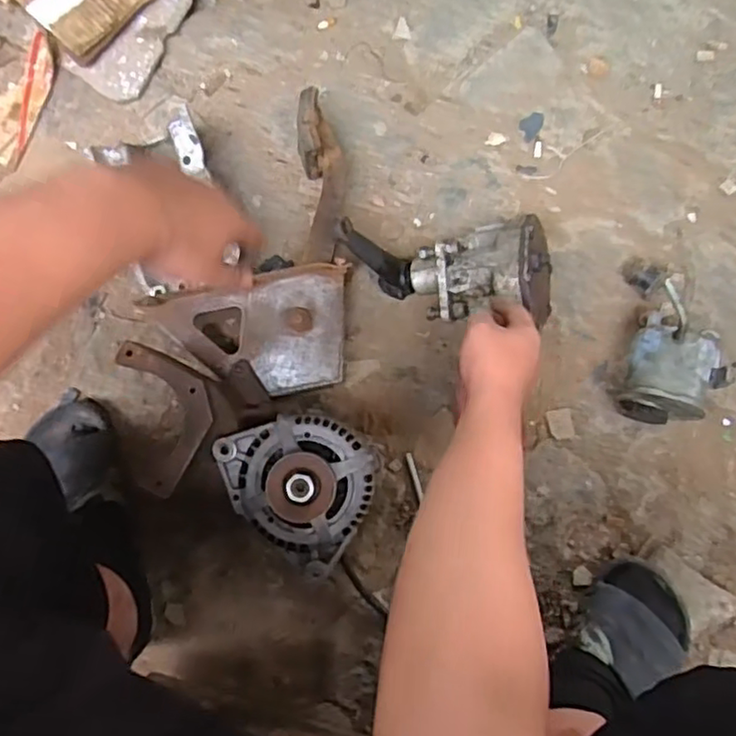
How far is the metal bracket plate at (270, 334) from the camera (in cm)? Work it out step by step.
Endpoints: (140, 309), (346, 265)
Actual span ≈ 24.0 cm
Span in pixels = √((346 − 140)² + (309 − 265)²) = 211 px
Focal length ≈ 640 px
Depth = focal length × actual span ÷ span in pixels = 640 × 24.0 ÷ 211 = 72.8 cm
